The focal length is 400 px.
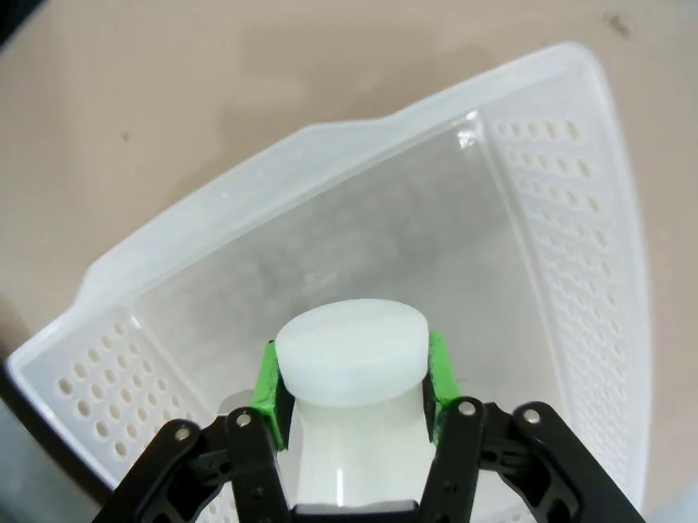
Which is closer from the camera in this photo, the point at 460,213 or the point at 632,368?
the point at 632,368

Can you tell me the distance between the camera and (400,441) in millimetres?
123

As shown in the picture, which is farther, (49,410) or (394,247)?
(394,247)

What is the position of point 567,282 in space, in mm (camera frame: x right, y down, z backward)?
(91, 5, -148)

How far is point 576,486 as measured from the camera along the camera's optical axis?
0.068 m

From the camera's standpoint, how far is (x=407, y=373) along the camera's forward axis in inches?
4.73

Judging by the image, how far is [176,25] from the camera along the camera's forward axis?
0.131 metres

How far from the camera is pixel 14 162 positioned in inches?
5.73

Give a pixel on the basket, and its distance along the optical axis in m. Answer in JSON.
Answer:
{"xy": [567, 218], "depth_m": 0.123}

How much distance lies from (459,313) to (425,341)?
6.1 cm

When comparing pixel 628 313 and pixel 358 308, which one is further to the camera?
pixel 358 308

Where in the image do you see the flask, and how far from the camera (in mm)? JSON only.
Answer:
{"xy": [349, 351], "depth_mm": 122}

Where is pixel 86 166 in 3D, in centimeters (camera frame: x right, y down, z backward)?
(-12.1, -4.8, -15.0)

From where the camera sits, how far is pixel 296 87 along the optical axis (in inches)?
5.66

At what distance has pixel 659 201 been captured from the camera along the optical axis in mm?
164

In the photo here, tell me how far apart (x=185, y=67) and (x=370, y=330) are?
12.7cm

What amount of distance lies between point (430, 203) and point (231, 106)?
0.091m

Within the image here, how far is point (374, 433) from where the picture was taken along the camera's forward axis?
0.120 m

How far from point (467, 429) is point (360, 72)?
13.1 centimetres
